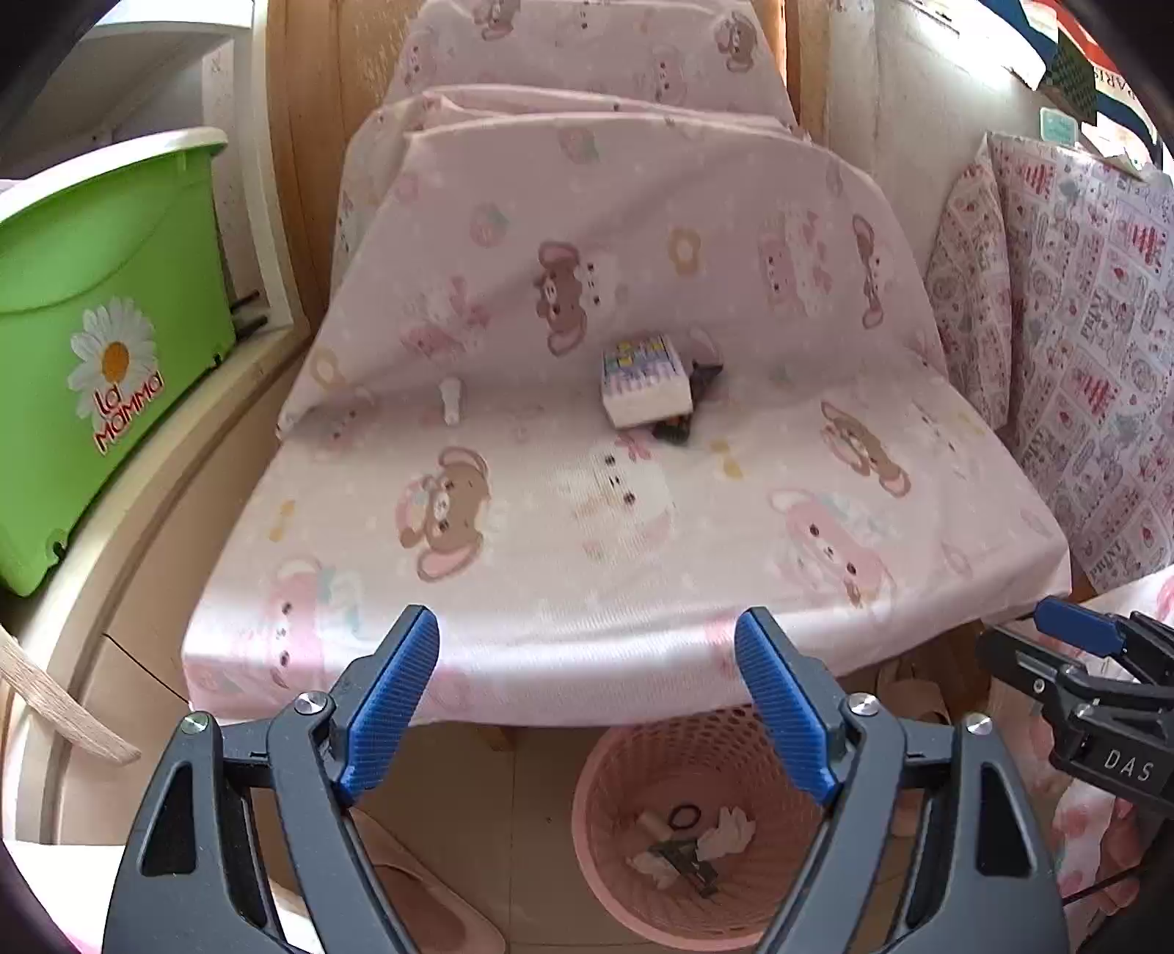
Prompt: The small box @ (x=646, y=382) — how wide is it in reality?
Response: The true width of the small box @ (x=646, y=382) is 5.2 centimeters.

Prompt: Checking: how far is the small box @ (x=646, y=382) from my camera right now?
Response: From the viewpoint of this photo, the small box @ (x=646, y=382) is 25.8 centimeters away.

